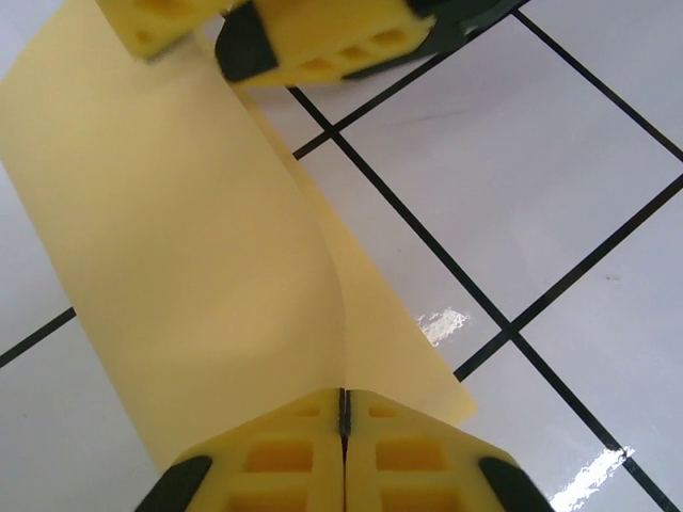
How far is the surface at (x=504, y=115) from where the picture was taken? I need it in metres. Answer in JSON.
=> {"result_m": 0.169}
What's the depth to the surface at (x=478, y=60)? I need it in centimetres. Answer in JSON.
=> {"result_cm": 17.6}
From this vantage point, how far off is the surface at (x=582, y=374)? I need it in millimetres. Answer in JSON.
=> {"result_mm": 140}
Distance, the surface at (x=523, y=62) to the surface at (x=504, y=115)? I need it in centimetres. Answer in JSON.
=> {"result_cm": 2.8}
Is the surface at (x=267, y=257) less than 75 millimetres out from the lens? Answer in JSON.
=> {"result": false}
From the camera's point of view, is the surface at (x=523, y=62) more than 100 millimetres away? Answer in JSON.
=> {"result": true}
